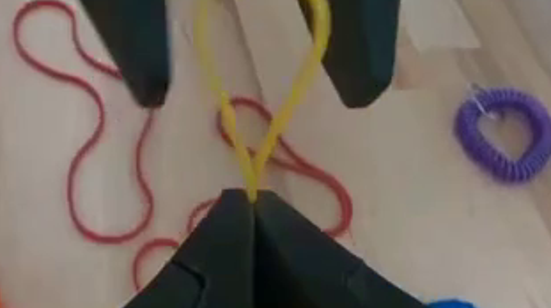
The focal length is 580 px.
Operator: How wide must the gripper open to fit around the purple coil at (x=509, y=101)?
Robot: 4.5 cm
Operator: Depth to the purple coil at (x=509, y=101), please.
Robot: 29.1 cm
